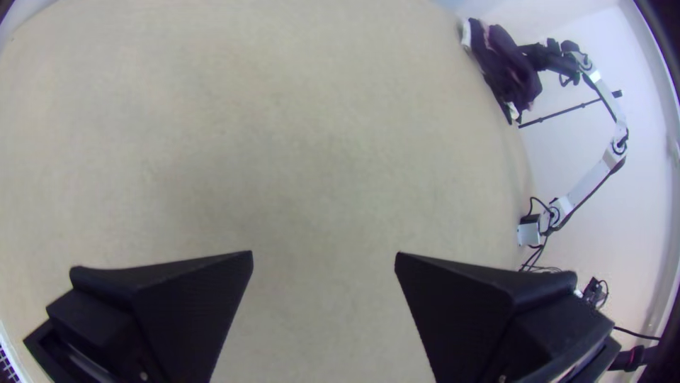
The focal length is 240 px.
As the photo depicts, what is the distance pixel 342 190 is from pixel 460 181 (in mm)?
225

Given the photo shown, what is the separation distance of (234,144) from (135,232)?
114mm

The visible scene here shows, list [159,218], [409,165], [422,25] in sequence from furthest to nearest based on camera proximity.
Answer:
[422,25]
[409,165]
[159,218]

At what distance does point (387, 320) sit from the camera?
243mm

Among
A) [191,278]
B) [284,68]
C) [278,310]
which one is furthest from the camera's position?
[284,68]

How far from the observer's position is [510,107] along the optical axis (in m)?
0.544

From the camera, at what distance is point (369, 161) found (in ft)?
0.864

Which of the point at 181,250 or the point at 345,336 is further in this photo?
the point at 345,336

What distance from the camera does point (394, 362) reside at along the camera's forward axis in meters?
0.239

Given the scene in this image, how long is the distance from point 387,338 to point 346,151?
0.708 feet

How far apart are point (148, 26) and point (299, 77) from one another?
19.3 centimetres

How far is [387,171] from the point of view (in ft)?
0.895

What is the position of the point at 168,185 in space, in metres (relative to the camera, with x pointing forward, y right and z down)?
(0.170, -0.124, -0.009)

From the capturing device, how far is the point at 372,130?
27.4 cm

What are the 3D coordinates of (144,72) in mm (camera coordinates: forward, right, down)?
(166, -172, -119)

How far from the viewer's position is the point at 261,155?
0.689ft

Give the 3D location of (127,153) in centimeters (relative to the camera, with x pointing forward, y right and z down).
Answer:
(15.5, -16.4, -3.6)

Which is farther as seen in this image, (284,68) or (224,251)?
(284,68)

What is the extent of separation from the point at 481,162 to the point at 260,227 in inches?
16.48

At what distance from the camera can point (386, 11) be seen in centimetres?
35.1

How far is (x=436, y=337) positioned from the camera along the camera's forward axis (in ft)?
0.228

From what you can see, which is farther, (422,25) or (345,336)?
(422,25)

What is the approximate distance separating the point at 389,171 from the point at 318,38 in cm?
19.0
